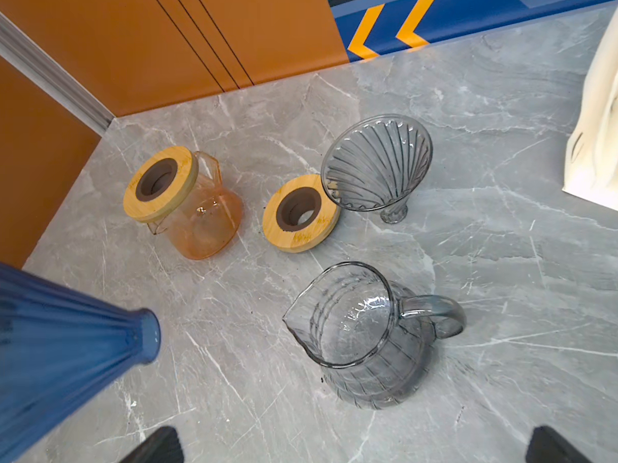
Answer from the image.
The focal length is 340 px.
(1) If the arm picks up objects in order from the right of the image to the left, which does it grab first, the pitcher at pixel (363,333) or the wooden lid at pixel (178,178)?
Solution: the pitcher
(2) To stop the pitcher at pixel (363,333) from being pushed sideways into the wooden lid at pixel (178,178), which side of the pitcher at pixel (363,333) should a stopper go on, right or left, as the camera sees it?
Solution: left
